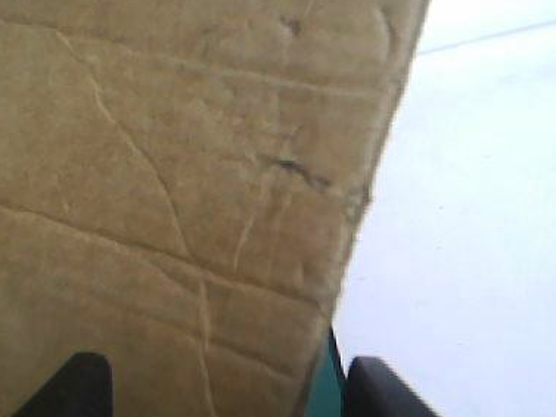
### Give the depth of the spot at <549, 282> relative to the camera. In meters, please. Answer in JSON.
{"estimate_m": 0.28}

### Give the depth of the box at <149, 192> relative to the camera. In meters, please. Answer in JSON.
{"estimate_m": 0.13}

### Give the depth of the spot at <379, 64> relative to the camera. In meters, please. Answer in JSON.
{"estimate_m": 0.11}

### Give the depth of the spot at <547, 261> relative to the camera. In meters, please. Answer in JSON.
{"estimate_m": 0.28}

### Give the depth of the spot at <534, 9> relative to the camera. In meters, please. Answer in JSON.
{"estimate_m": 0.28}

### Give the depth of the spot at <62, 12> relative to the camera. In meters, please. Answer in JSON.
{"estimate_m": 0.14}

